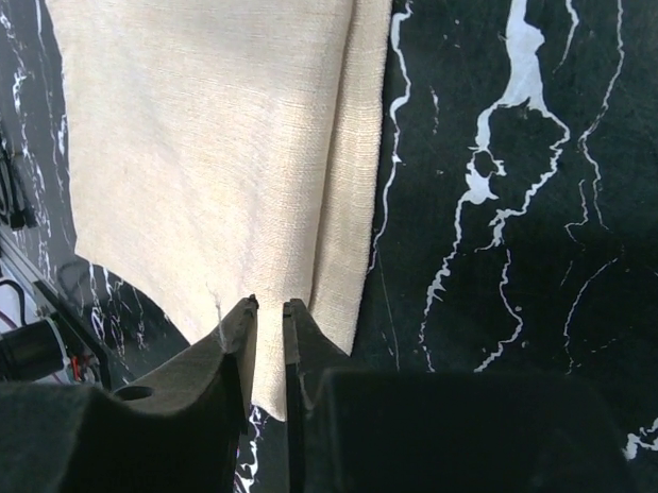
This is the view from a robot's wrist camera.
Looking at this photo, would you say pixel x=402, y=419 is nearer to the camera than pixel x=375, y=170?
Answer: Yes.
Looking at this photo, would you say pixel x=21, y=137 is nearer to the camera than pixel x=546, y=352?
Answer: No.
Looking at this photo, would you say pixel x=411, y=353 is nearer to the camera than pixel x=506, y=248?
Answer: No.
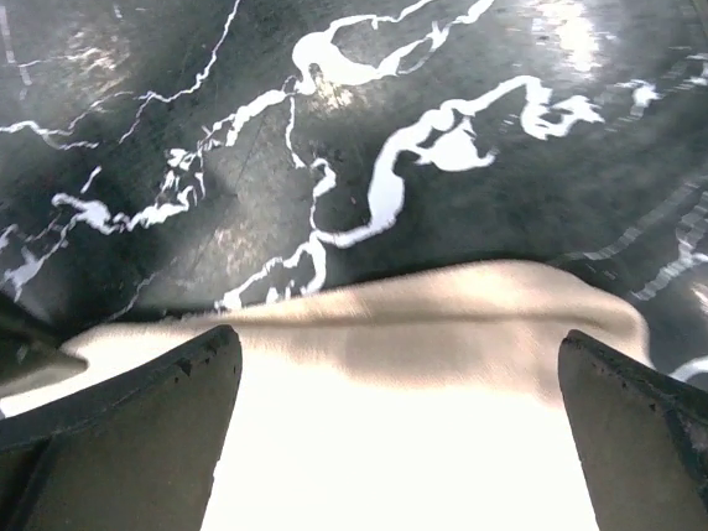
Looking at this photo, would you say pixel x=74, y=433 is nearer to the camera than pixel x=121, y=327?
Answer: Yes.
